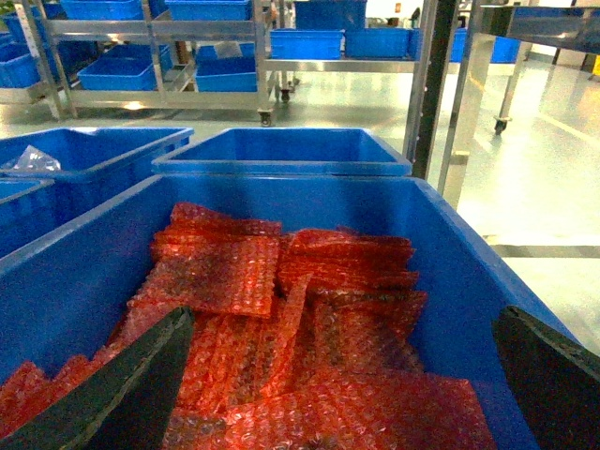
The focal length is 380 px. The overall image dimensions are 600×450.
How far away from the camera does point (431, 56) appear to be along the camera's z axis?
2.185ft

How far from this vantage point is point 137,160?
0.642 metres

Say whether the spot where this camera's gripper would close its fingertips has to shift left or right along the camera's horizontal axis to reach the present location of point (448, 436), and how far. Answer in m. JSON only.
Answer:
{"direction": "right", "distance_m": 0.073}

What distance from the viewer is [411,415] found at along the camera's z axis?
0.717ft

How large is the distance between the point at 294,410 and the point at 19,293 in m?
0.201

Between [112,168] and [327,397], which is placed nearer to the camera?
[327,397]

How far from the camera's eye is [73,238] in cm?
30.9

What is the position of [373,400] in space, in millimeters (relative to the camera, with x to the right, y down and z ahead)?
(41, 102, 227)

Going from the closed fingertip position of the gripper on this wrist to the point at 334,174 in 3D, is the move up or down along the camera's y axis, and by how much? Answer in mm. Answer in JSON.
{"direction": "up", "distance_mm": 100}

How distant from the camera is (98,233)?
0.343m

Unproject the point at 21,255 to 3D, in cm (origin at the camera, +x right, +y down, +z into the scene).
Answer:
(-20.2, 1.6, 26.4)

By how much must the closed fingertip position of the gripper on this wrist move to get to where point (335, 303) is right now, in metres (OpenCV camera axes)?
(0.020, 0.049, 0.282)

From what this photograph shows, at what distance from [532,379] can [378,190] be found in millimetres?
414

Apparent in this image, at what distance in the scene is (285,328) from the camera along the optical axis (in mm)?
315

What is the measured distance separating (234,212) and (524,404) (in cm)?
44.5

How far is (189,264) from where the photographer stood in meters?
0.400

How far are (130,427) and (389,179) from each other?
1.480 ft

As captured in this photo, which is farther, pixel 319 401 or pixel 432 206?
pixel 432 206

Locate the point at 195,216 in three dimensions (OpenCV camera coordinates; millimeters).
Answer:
(-135, -20, 456)

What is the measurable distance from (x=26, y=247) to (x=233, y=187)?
0.251 metres

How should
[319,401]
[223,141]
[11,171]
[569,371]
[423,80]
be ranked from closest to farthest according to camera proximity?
[569,371] → [319,401] → [11,171] → [423,80] → [223,141]

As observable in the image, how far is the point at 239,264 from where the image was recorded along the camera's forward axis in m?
0.390

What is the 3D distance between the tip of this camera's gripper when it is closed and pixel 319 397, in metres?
0.155

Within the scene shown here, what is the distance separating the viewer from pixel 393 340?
0.357 metres

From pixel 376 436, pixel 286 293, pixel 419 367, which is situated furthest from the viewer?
pixel 286 293

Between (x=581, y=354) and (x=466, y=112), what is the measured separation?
2.320 ft

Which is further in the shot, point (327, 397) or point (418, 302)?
point (418, 302)
